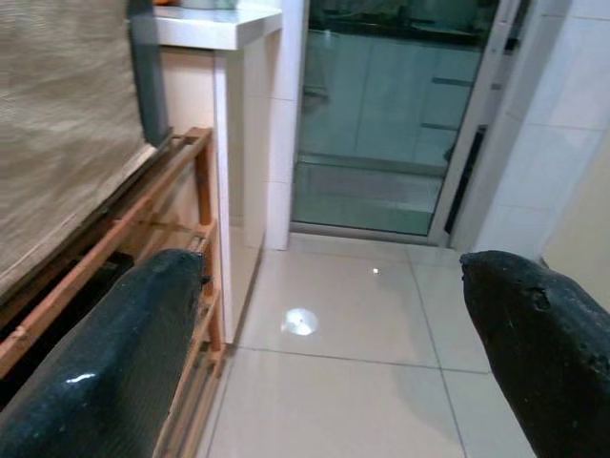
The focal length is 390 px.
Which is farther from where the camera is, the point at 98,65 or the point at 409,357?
the point at 409,357

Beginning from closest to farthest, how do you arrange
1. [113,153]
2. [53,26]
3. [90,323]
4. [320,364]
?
[90,323]
[53,26]
[113,153]
[320,364]

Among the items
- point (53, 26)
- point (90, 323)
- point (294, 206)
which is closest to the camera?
point (90, 323)

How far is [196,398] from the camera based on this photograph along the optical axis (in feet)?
2.77

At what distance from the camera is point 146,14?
0.45 metres

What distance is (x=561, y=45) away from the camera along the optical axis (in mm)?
995

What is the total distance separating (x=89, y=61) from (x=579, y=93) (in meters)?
1.17

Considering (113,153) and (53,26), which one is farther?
(113,153)

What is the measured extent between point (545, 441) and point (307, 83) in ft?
4.13

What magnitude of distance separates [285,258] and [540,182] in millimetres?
828

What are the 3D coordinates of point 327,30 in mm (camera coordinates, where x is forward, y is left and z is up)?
(1164, -66, 582)

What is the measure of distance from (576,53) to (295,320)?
1017 mm

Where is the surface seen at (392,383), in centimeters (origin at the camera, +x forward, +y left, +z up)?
(94.6, -21.3, -39.1)

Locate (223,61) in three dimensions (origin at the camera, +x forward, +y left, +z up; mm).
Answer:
(623, 132, 260)

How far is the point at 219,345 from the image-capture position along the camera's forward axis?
882 millimetres

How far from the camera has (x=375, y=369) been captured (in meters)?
0.97

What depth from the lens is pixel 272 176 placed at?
1181mm

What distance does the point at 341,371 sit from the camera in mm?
964

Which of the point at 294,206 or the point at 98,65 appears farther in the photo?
the point at 294,206

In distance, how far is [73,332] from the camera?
0.07m

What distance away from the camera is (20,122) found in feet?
0.93

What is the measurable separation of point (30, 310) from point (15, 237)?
0.06m

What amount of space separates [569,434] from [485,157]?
1311mm
